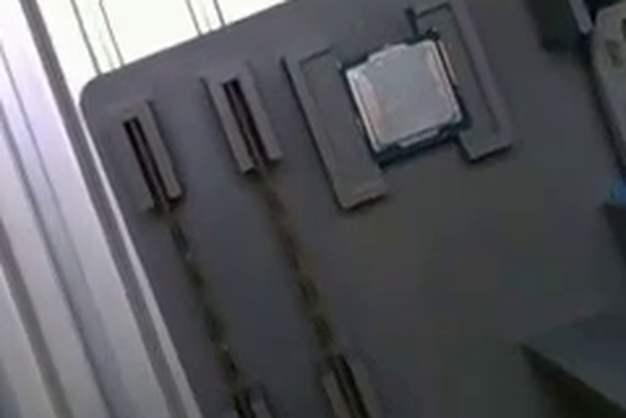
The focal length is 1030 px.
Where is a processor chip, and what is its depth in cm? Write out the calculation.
Position in the image: (402, 87)
Edge pixels: (389, 49), (422, 146)
Apparent size = sqrt((422 - 389)^2 + (146 - 49)^2) = 102 px
Real size ≈ 3.5 cm
Depth = focal length * real size / apparent size = 1030 * 3.5 / 102 = 35.3 cm
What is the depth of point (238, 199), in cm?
36.5
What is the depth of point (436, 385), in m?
0.367
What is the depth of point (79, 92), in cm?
37.2
